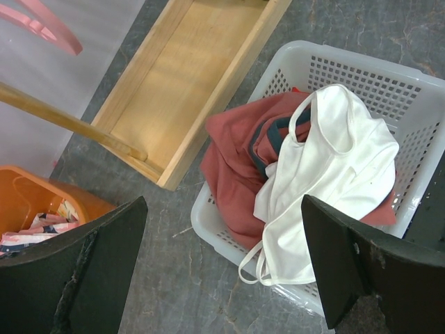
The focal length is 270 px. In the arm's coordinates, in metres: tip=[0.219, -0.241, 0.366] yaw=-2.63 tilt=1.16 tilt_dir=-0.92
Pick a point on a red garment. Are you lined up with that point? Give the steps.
Red garment: pixel (229, 174)
Spot straight below the gripper: (275, 223)
Offset right in the image ≈ -0.069 m
Offset up in the image ≈ 0.074 m
Image right, in the arm's axes = (cos(yaw), sin(yaw)) = (cos(-2.63), sin(-2.63)) = (-0.872, -0.490)
Image up, in the arm's axes = (-sin(yaw), cos(yaw)) = (0.490, -0.872)
Move = offset right × image right + offset up × image up = -0.069 × (-0.872, -0.490) + 0.074 × (0.490, -0.872) = (0.096, -0.031) m
Goal = tip + move = (0.219, -0.241) + (0.096, -0.031) = (0.315, -0.272) m
Distance to move = √(0.096² + (-0.031)²) = 0.101 m
Lined up (within 0.02 m)? 0.101 ≥ 0.02, so no
